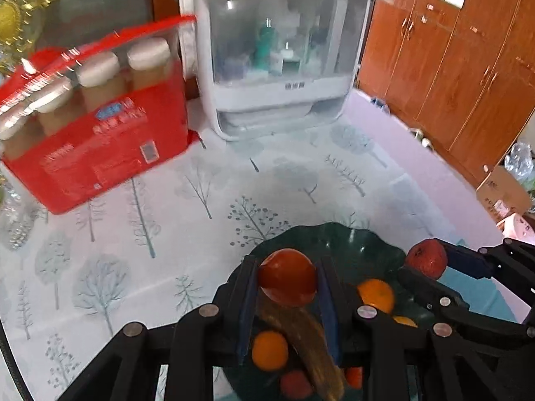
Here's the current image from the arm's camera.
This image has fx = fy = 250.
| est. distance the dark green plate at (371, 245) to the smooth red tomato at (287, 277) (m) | 0.21 |
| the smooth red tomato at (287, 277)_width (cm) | 3 |
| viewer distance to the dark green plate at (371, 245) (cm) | 29 |
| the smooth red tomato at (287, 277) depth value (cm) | 11 |
